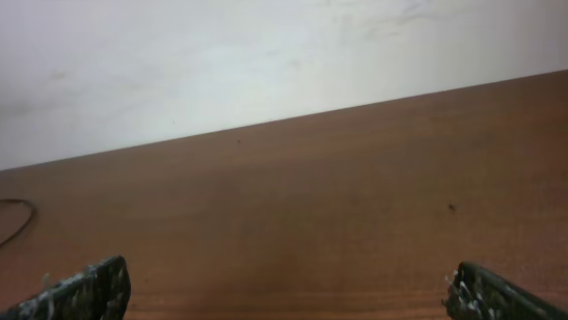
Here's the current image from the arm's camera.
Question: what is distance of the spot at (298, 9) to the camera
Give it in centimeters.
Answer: 54.2

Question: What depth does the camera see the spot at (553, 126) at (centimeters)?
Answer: 41.0

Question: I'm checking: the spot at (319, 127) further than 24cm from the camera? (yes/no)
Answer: yes

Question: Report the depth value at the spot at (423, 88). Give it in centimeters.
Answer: 58.2

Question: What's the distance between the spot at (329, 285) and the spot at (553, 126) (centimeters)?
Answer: 35.6

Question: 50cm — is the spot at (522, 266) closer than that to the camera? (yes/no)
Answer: yes

